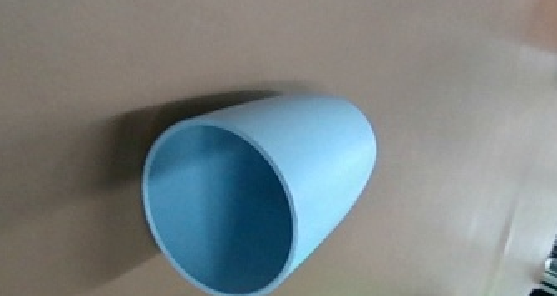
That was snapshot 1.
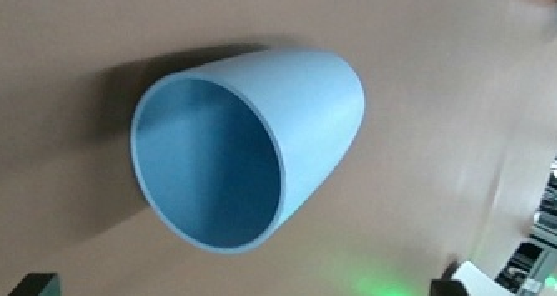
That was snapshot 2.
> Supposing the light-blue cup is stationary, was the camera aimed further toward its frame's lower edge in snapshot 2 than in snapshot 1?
Yes
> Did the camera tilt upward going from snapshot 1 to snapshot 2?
No
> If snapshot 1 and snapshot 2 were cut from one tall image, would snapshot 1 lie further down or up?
Up
